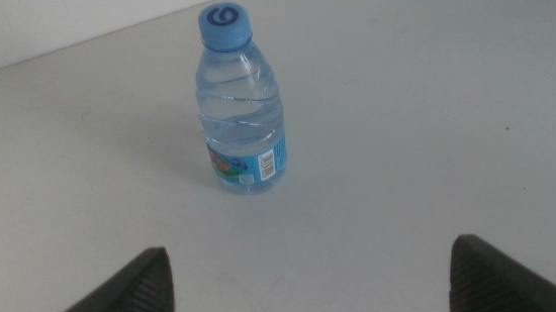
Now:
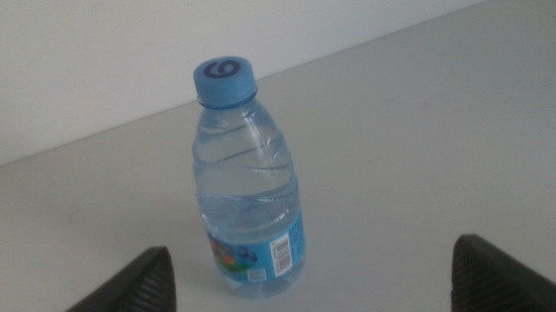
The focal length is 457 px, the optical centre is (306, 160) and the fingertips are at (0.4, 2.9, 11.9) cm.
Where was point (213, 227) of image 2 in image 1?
[212, 142]
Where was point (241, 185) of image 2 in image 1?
[236, 112]
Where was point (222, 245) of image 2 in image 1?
[219, 156]
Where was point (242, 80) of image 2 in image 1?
[240, 28]
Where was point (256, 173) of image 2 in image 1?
[249, 104]
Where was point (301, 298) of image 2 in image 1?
[282, 197]
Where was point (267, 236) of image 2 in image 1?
[256, 151]
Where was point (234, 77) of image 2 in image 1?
[233, 25]
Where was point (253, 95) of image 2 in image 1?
[249, 39]
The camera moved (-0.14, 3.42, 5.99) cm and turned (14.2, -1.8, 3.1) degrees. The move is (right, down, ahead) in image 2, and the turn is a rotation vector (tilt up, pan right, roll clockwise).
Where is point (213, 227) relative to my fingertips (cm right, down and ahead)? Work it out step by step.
In image 1: (212, 142)
Lens distortion: small
With the camera's turn undone = (212, 142) rotated by (-14.2, 1.8, -3.1) degrees = (227, 261)
Parallax in y = 261 - 227 = 34 px
Pixels from centre = 261 - 160 = 101 px
Depth = (focal length * move down - pixels from centre * move ahead) / parallax = (457 * 3.42 - 101 * 5.99) / 34 = (1562.94 - 604.99) / 34 = 957.95 / 34 = 28.2 cm
Right of the camera = (x - centre x) * depth / focal length = (213 - 306) * 28.2 / 457 = -5.7 cm
Down from the camera = (y - centre y) * depth / focal length = (227 - 160) * 28.2 / 457 = 4.1 cm
Offset = (right, down, depth) - fingertips = (-5.7, 4.1, 28.2) - (0.4, 2.9, 11.9) = (-6.1, 1.2, 16.3) cm
Is that point where the fingertips would close? no
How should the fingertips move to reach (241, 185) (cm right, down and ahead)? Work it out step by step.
In image 1: (236, 112)
Lens distortion: small
With the camera's turn undone = (236, 112) rotated by (-14.2, 1.8, -3.1) degrees = (251, 229)
Parallax in y = 229 - 185 = 44 px
Pixels from centre = 229 - 160 = 69 px
Depth = (focal length * move down - pixels from centre * move ahead) / parallax = (457 * 3.42 - 69 * 5.99) / 44 = (1562.94 - 413.31) / 44 = 1149.63 / 44 = 26.1 cm
Right of the camera = (x - centre x) * depth / focal length = (241 - 306) * 26.1 / 457 = -3.7 cm
Down from the camera = (y - centre y) * depth / focal length = (185 - 160) * 26.1 / 457 = 1.4 cm
Offset = (right, down, depth) - fingertips = (-3.7, 1.4, 26.1) - (0.4, 2.9, 11.9) = (-4.1, -1.5, 14.2) cm
Is that point where the fingertips would close? no
